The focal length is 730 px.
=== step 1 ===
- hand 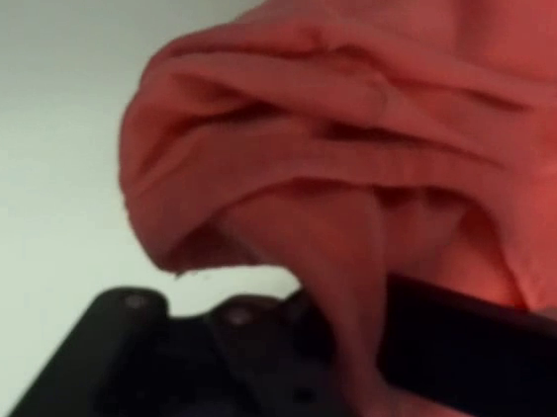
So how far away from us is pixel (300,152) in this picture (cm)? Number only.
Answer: 14.8
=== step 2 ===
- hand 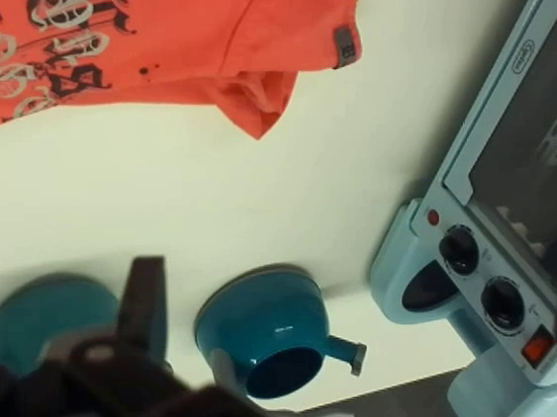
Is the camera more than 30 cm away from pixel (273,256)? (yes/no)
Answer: Yes.
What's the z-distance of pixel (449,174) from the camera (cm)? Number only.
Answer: 59.1
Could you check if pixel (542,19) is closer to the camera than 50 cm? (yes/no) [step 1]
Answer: Yes.
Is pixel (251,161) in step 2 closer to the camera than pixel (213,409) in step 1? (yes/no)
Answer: No.
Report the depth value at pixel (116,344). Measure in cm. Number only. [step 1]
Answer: 11.2
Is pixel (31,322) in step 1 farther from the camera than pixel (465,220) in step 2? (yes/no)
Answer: No.
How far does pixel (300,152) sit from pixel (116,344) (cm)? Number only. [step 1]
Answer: 5.7
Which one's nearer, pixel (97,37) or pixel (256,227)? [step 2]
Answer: pixel (97,37)
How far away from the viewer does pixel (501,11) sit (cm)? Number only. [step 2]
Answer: 54.2
